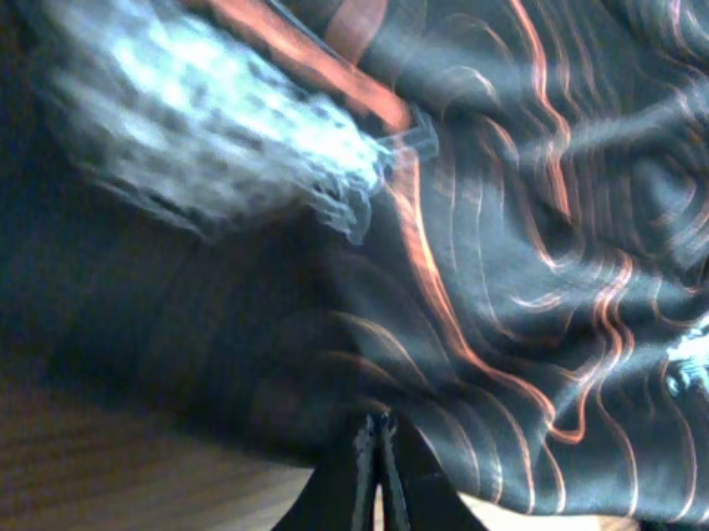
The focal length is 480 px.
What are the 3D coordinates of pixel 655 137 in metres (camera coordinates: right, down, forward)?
(0.132, -0.056, 0.203)

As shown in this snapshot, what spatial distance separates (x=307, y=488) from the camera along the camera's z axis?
0.209 ft

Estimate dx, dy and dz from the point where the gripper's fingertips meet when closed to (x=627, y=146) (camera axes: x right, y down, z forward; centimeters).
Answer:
(11.0, -8.4, 9.9)

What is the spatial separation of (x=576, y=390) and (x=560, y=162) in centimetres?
8.3

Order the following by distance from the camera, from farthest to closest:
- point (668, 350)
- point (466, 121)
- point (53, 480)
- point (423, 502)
1. point (668, 350)
2. point (466, 121)
3. point (53, 480)
4. point (423, 502)

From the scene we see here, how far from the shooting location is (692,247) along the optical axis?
0.207 meters

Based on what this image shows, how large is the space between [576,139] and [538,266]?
57mm

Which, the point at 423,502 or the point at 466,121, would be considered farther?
the point at 466,121

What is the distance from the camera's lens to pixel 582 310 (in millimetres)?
169

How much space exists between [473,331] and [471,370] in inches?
0.48

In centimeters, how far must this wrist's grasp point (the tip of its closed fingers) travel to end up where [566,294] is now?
10.3

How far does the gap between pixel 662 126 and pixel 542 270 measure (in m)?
0.106

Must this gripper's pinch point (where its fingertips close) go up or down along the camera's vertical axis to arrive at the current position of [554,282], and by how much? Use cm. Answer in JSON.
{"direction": "up", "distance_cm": 2.8}

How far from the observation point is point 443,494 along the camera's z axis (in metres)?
0.060

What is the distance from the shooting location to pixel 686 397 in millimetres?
190

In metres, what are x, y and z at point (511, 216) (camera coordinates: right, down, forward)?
(0.053, -0.017, 0.160)

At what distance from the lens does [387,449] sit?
7.5cm

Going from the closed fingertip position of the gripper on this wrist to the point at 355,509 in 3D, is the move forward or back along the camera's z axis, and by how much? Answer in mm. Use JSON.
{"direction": "back", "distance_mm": 35}

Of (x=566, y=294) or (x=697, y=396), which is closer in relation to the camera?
(x=566, y=294)

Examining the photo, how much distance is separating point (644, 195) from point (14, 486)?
224 millimetres

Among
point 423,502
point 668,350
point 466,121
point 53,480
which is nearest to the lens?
point 423,502

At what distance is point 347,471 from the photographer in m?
0.067

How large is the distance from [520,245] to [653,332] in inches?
3.07

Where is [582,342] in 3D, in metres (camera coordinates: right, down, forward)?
(0.082, 0.028, 0.169)

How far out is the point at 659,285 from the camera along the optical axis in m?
0.190

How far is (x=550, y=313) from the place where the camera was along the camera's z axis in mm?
162

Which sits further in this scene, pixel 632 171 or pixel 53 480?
pixel 632 171
